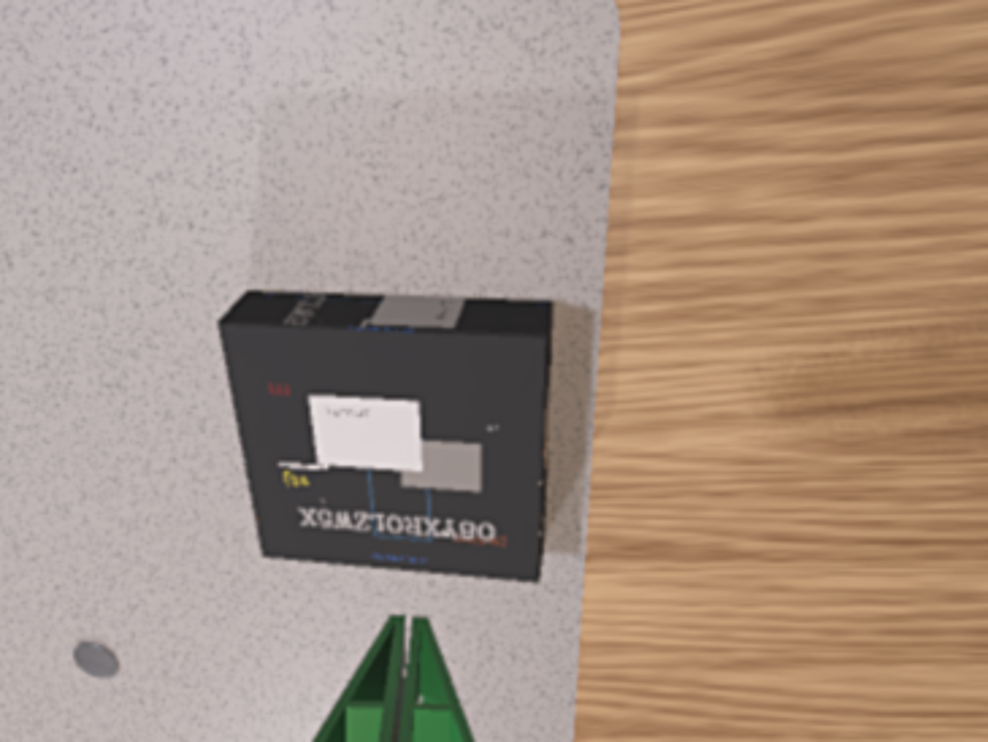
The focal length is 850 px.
Q: Give me the depth of the box at (393, 429). (in cm) Reply in plain English.
A: Maybe 27.0 cm.
Q: In which direction and by how much should the end effector translate sideways to align with the coin at (96, 659) in cm? Reply in plain English.
A: Should be 15.9 cm to the left.
Q: Which way is the box at (393, 429) from the fingertips, left or right, and how far in cm? Reply in plain English.
A: 1.1 cm to the left to line up with the box at (393, 429).
Q: Lining up with the point at (629, 356) — what's the left/right and up/down move for the gripper in cm? Reply in plain English.
A: You'd go 6.4 cm to the right and 2.7 cm up.
Q: Give the distance from the end effector fingertips to the point at (420, 532). (in cm) Reply in plain English.
A: Looks like 14.1 cm.
Q: From the tips of the fingers, how far is it to the point at (412, 421) in cm? Reply in plain English.
A: 12.5 cm.
